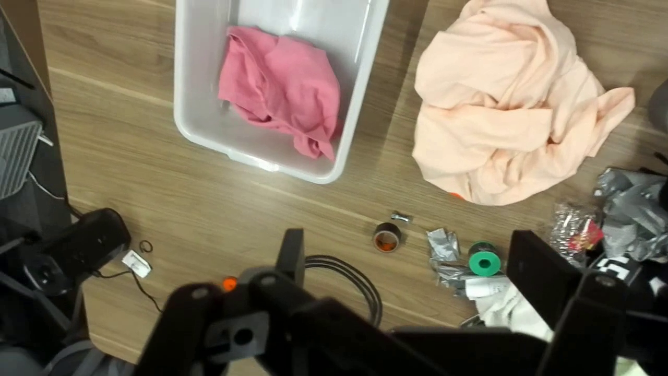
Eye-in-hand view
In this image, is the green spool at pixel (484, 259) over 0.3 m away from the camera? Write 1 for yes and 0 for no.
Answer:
1
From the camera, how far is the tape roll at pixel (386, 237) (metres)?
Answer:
0.682
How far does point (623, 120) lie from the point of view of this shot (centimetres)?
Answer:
51.9
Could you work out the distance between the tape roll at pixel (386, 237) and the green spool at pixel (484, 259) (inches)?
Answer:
6.5
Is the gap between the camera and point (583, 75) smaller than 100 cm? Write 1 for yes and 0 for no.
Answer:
1
